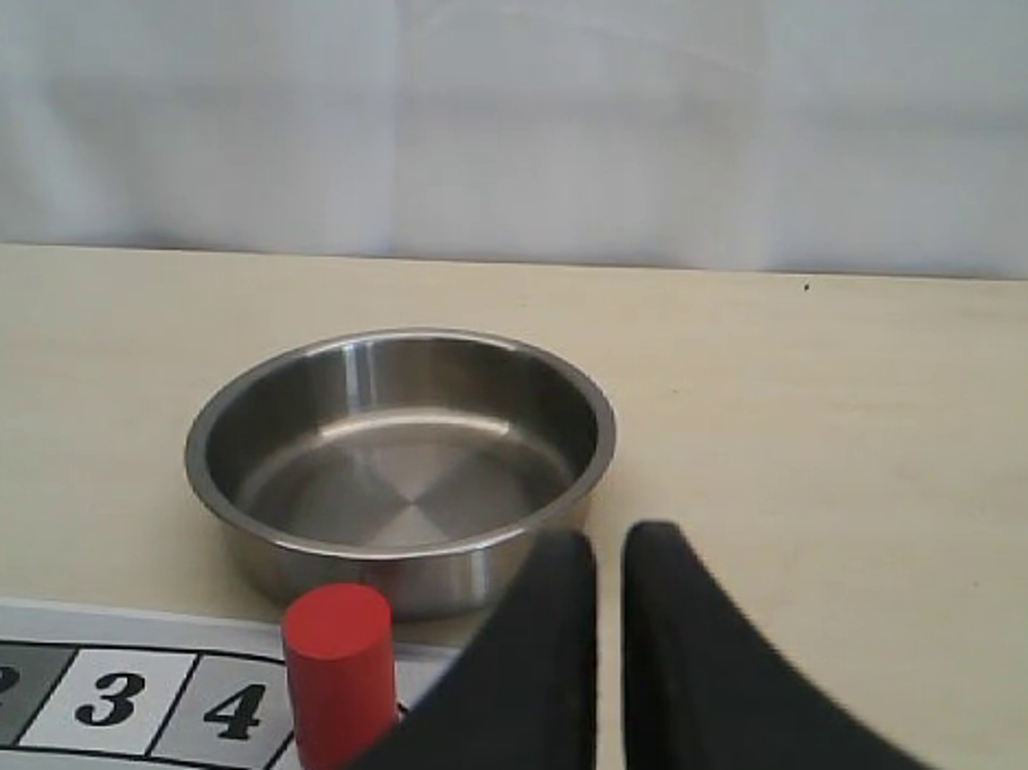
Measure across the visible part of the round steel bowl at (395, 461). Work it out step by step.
Actual size ≈ 16.5 cm
Edges: (187, 473), (603, 473)
Size in the image = 603 − 187 = 416 px
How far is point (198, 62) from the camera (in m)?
0.665
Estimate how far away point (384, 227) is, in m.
0.715
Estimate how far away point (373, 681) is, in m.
0.339
